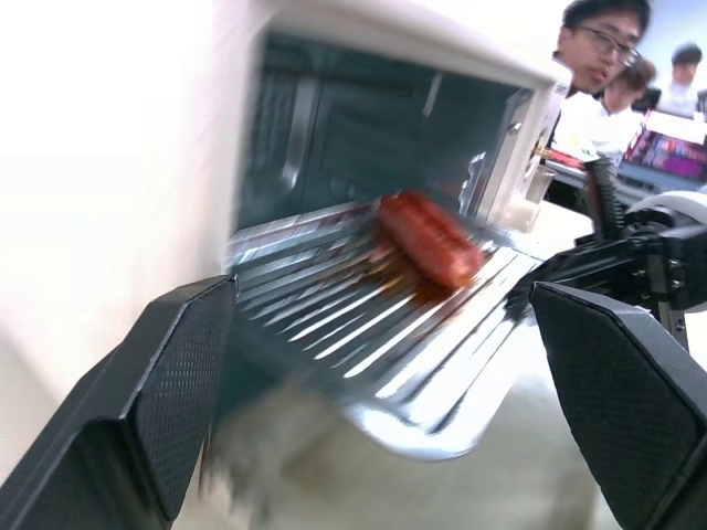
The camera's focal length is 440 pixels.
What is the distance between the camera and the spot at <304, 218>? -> Close to 32.1 cm.
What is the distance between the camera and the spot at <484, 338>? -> Close to 21.8 cm.
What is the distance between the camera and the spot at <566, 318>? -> Close to 8.9 cm.
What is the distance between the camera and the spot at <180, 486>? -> Close to 7.0 cm.
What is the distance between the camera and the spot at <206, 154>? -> Close to 11.0 cm.
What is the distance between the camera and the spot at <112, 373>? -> Close to 6.3 cm.
